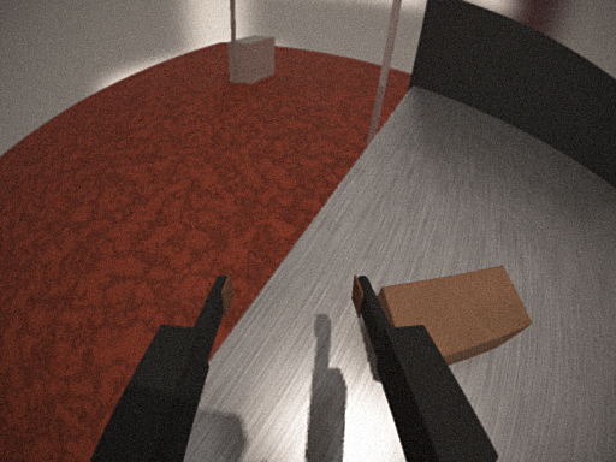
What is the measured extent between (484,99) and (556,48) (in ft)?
0.791

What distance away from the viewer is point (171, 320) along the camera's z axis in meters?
1.081

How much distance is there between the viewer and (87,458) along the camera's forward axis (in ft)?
1.991

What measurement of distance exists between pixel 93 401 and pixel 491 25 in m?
1.772

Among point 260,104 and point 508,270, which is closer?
point 508,270

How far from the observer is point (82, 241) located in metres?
1.310

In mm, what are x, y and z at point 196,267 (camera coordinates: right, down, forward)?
(-528, 174, 1271)

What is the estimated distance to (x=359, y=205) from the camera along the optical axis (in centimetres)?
30.7

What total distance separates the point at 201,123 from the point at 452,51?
2.183 meters

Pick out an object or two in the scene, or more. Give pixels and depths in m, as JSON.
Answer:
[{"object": "box", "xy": [460, 311], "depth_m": 0.170}]

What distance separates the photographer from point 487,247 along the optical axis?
0.277m

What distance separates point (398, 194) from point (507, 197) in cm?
18.4

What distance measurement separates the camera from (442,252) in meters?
0.269

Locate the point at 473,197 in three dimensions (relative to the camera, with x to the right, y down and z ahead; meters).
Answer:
(0.221, -0.044, 0.334)

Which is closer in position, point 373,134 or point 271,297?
point 271,297

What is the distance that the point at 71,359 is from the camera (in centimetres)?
87.2

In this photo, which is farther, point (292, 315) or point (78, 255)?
point (78, 255)

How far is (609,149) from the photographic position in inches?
16.21
